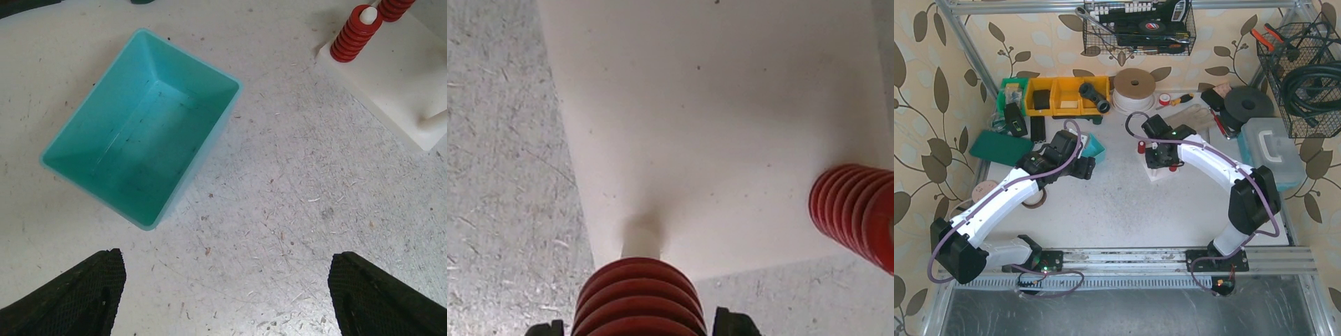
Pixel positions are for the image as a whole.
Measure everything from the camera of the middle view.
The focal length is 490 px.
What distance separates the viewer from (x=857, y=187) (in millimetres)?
156

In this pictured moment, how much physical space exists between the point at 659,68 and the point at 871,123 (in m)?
0.083

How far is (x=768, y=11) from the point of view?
0.598ft

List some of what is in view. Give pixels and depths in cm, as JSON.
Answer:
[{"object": "white peg", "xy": [642, 241], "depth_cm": 18.4}]

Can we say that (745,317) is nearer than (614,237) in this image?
Yes

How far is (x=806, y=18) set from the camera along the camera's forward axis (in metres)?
0.184

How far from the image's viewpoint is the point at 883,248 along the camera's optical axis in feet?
0.461

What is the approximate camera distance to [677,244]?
0.625 ft

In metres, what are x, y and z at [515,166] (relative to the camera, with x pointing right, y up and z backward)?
(-0.064, 0.001, -0.196)

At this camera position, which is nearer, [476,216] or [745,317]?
[745,317]

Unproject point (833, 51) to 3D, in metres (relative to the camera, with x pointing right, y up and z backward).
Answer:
(0.060, 0.043, -0.186)

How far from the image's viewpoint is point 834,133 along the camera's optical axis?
0.189 meters

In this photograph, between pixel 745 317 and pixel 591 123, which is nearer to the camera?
pixel 745 317

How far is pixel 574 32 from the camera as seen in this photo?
0.587 feet

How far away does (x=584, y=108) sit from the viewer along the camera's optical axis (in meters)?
0.182

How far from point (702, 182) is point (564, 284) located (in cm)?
7.4

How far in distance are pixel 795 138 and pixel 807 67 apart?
0.027m
